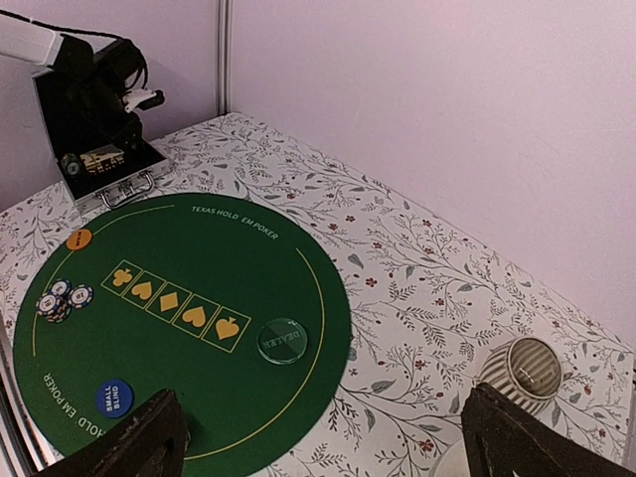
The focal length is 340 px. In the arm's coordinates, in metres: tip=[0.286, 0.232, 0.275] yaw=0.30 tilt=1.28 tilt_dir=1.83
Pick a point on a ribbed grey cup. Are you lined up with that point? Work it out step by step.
Ribbed grey cup: at (522, 368)
Spot straight below the gripper: below the picture
Offset right in the picture: about 0.281 m
Offset up in the picture: about 0.114 m
Picture right, in the arm's axes = (cos(yaw), sin(yaw)) = (cos(0.30), sin(0.30)) = (0.955, 0.296)
Picture up, in the arm's axes = (-sin(yaw), cos(yaw)) = (-0.296, 0.955)
Move = offset right * picture right + offset up * picture up = 0.281 * (0.955, 0.296) + 0.114 * (-0.296, 0.955) = (0.235, 0.192) m
New position = tip + move = (0.286, 0.232) + (0.235, 0.192) = (0.521, 0.424) m
Length of the move = sqrt(0.235^2 + 0.192^2) = 0.303 m
Lined up (within 0.02 m)? 0.303 >= 0.02, so no
